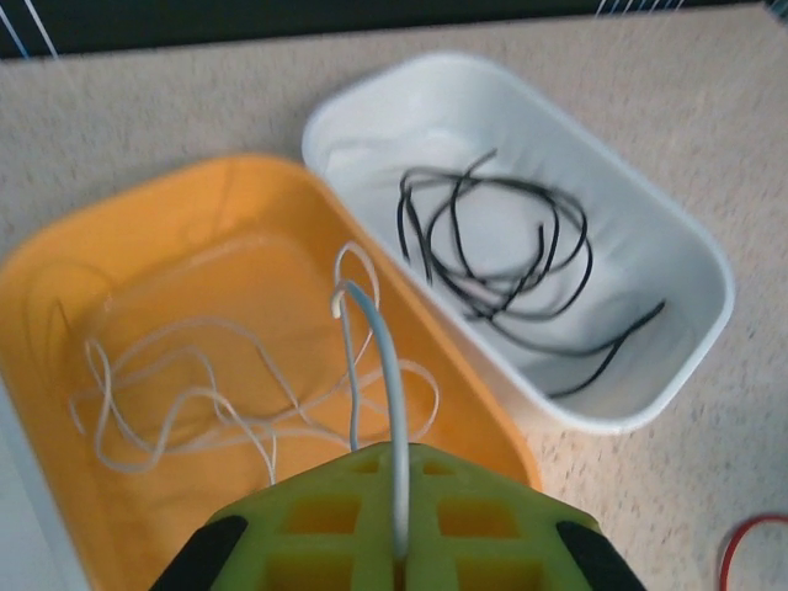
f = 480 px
camera range to the orange plastic tray located at 234,239 ... 28.8 cm
true distance the orange plastic tray located at 234,239 to the white tray located at 438,110 ... 17.2 cm
camera-to-white tray located at 438,110 distance ... 34.5 cm
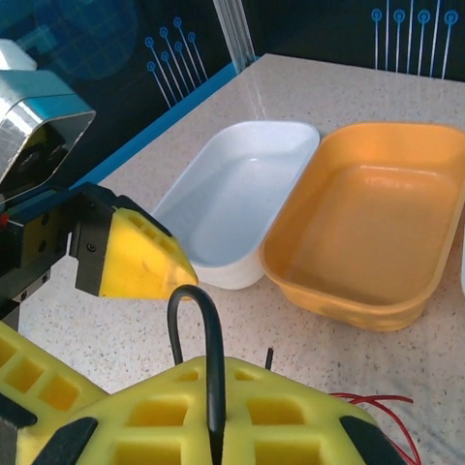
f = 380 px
camera range to the white tray located at 222,205 ... 53.8 cm
true distance the white tray located at 222,205 to the orange plastic tray located at 357,242 ... 19.5 cm
camera-to-orange plastic tray located at 357,242 distance ... 42.2 cm
